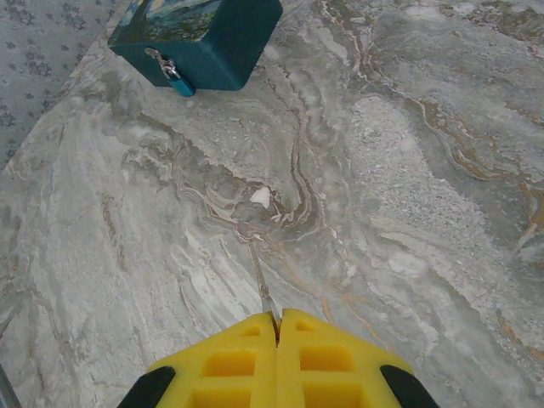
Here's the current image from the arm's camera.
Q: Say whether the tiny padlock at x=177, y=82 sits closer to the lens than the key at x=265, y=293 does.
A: No
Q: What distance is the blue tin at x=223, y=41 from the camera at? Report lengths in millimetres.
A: 321 millimetres
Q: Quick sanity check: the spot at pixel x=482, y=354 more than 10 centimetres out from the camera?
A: Yes
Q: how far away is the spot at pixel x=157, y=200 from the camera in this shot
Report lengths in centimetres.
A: 35.5 centimetres
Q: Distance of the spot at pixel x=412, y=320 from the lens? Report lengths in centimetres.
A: 20.4 centimetres
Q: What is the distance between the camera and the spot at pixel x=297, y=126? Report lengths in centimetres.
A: 30.5 centimetres
